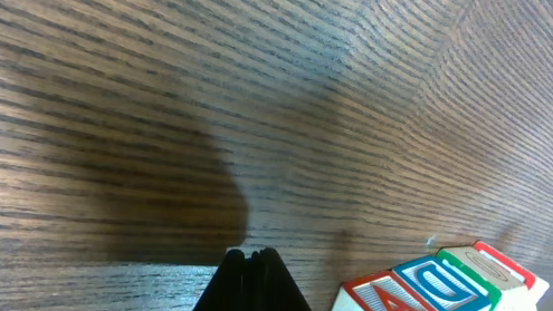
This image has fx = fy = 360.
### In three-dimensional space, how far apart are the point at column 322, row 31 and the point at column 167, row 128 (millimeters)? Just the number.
42

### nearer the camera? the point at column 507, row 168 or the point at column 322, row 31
point at column 322, row 31

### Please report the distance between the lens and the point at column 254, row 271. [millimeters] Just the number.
86

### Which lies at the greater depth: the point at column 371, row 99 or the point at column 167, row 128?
point at column 371, row 99

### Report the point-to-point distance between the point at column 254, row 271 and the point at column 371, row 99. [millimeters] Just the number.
57

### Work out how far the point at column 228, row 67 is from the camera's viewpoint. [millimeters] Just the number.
75

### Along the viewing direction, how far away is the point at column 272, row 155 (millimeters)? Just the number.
93

